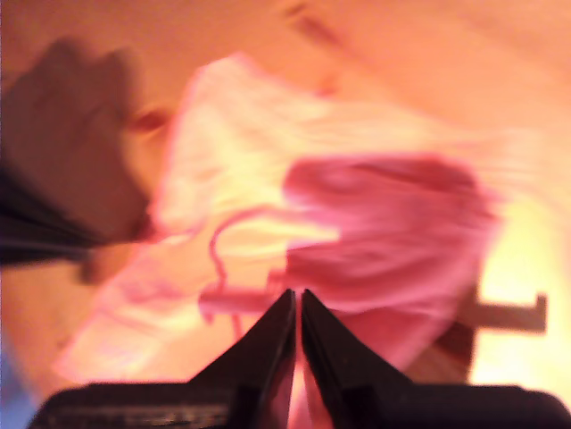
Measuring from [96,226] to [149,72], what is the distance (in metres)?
0.123

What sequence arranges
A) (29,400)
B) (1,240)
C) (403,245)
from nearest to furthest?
(1,240) → (403,245) → (29,400)

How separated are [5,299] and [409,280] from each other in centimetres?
30.8

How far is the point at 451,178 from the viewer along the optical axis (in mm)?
228

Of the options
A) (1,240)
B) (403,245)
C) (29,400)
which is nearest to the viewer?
(1,240)

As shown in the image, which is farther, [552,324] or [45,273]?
[45,273]

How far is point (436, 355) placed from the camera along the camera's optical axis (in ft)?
0.709

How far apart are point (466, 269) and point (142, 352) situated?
210 millimetres

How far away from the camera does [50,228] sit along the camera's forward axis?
0.194m

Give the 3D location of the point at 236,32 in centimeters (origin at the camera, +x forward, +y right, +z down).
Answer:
(29.1, -3.9, -13.0)

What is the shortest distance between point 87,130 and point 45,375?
187mm

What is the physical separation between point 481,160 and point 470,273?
2.46 inches

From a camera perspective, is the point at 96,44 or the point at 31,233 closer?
the point at 31,233

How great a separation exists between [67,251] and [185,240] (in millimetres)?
84

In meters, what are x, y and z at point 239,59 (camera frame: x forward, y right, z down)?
(0.286, -0.036, -0.109)

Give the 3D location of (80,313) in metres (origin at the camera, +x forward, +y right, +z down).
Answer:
(0.295, -0.152, 0.071)

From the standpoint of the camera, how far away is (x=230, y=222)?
0.268 m

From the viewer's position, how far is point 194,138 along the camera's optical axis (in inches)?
11.34

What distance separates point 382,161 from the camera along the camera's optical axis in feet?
0.794

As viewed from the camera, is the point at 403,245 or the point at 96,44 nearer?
the point at 403,245

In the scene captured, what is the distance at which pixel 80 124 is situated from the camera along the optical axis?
325 mm

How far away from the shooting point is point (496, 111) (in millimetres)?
226

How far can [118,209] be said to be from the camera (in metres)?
0.299
